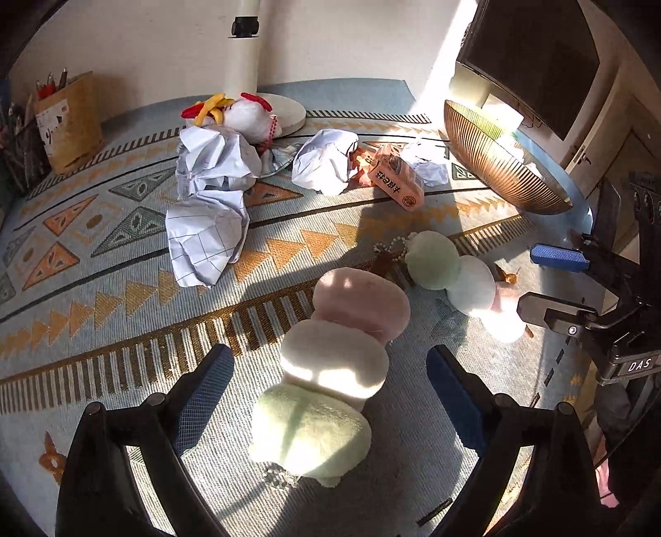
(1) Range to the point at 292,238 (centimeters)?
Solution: 17.6 centimeters
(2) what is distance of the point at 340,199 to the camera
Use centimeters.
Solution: 21.0 centimeters
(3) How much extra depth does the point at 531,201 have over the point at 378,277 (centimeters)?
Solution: 9.6 centimeters
